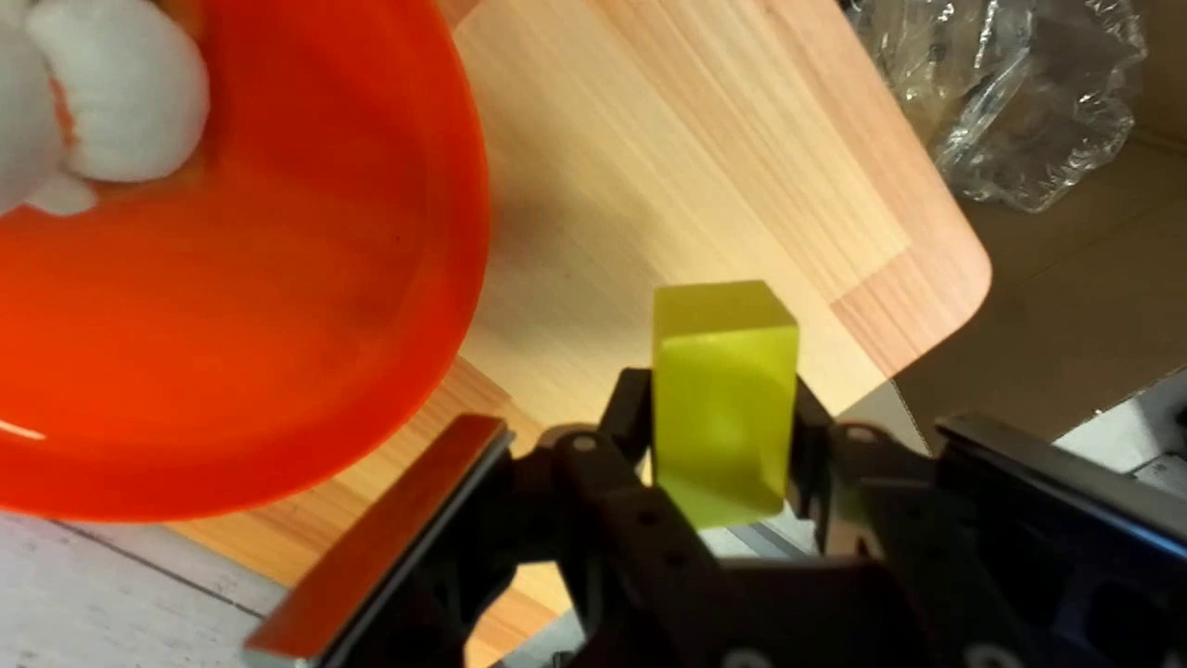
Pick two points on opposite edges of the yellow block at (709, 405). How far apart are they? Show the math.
Actual span ≈ 2.9 cm
Edges: (653, 405), (794, 405)
Span in the image = 794 − 653 = 141 px
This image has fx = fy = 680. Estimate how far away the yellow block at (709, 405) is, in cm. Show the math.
Depth = focal length × actual span ÷ span in the image = 680 × 2.9 ÷ 141 = 14.0 cm
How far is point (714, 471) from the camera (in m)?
0.138
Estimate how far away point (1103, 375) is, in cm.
52.9
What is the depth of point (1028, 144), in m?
0.727
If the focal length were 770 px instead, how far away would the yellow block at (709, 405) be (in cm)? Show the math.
Depth = focal length × actual span ÷ span in the image = 770 × 2.9 ÷ 141 = 15.8 cm
